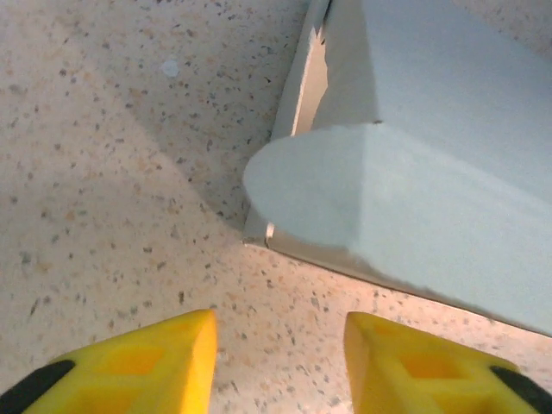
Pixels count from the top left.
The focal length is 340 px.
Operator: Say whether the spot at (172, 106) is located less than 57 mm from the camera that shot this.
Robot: No.
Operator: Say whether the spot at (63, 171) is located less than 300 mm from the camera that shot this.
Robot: Yes.
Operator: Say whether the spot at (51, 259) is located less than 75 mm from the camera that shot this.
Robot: No.
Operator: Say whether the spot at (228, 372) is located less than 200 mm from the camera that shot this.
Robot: Yes.
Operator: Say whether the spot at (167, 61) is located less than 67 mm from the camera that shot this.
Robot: No.
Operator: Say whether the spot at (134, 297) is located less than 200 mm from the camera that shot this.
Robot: Yes.
